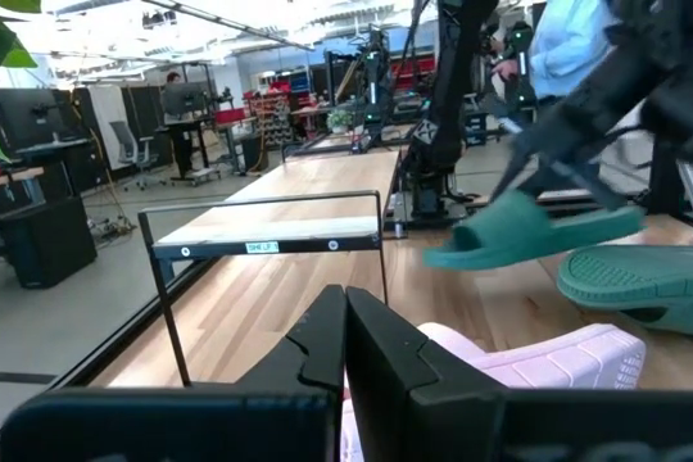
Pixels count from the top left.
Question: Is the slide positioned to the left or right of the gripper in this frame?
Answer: right

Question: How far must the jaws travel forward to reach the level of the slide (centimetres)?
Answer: 29.6 centimetres

